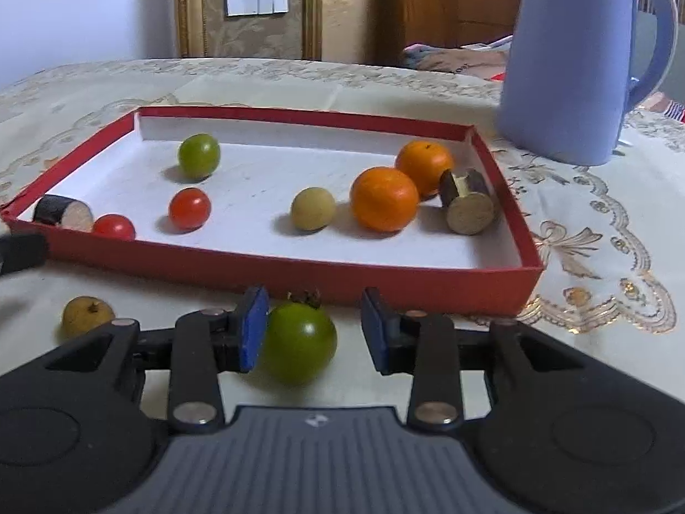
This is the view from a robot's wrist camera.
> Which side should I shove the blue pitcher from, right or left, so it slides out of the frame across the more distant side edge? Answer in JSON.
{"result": "right"}
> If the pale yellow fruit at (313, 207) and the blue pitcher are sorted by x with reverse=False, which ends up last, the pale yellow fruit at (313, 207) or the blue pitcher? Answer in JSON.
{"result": "the blue pitcher"}
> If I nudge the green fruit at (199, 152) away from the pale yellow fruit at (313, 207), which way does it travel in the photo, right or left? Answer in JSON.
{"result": "left"}
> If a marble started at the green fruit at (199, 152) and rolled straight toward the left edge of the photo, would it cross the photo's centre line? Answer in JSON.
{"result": "no"}
